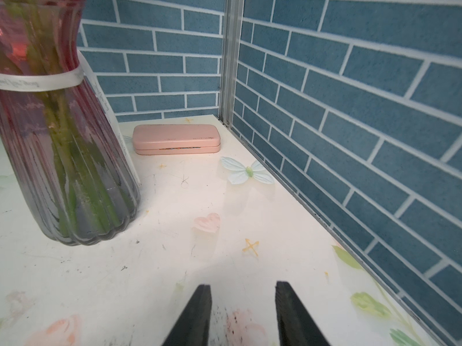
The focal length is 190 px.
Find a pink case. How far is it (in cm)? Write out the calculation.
Pixel: (165, 138)
Edge pixels: (132, 140), (219, 138)
Size in pixels = √((219 − 132)² + (140 − 138)²) = 87 px
Real size ≈ 16.5 cm
Depth = focal length × real size ÷ size in pixels = 190 × 16.5 ÷ 87 = 36.0 cm
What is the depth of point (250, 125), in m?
0.529
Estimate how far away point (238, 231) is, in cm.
27.7
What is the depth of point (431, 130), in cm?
20.4
